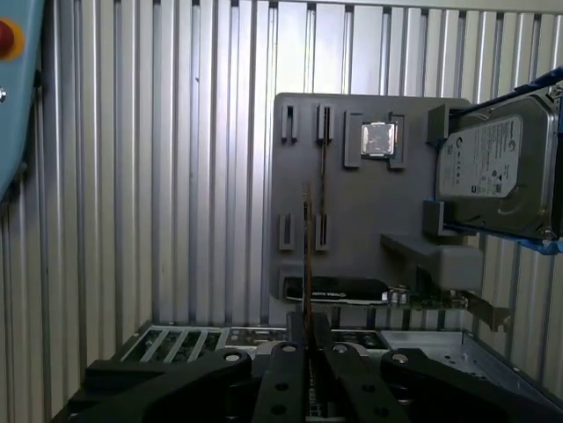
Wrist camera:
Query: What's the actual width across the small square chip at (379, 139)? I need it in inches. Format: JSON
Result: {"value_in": 1.3}
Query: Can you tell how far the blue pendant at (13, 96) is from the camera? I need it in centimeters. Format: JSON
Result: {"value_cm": 31.6}
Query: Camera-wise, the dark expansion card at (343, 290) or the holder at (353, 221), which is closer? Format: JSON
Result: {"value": "dark expansion card"}
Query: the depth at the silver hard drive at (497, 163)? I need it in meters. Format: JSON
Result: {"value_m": 0.265}
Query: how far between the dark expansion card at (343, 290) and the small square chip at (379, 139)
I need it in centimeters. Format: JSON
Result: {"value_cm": 15.5}
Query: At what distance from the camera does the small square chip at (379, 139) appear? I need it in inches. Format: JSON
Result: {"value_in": 13.7}
